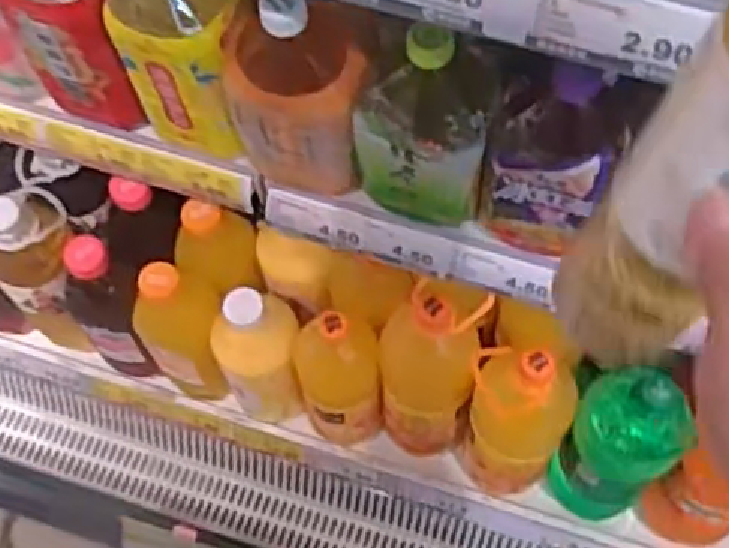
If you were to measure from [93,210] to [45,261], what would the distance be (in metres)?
0.079

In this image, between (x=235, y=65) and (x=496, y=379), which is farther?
(x=496, y=379)

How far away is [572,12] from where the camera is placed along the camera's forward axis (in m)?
0.502

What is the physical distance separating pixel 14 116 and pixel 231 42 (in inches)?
10.59

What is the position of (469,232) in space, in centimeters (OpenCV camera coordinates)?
(8.3, -3.2, 78.0)

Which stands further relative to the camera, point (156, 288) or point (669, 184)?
point (156, 288)

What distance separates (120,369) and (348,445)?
0.915ft

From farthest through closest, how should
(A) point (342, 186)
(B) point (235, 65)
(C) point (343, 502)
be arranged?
(C) point (343, 502)
(A) point (342, 186)
(B) point (235, 65)

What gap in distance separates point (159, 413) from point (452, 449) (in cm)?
35.3

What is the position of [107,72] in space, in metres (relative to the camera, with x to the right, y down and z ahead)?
(-0.195, -0.152, 0.768)

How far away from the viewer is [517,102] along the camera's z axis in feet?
2.167

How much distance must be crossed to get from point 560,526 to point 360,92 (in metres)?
0.603

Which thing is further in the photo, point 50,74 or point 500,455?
point 500,455

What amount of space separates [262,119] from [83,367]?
1.869ft

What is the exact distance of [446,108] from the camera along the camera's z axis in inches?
26.56

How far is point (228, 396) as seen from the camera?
1.140m

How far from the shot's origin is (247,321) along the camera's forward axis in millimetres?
956

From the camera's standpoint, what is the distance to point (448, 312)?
847 mm

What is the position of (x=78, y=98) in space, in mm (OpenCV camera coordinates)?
(-229, -140, 810)

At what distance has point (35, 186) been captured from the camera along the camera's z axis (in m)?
1.031

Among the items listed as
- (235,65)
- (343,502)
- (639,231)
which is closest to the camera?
(639,231)

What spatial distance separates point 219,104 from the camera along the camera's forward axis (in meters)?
0.747

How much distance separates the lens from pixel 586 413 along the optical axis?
35.46 inches
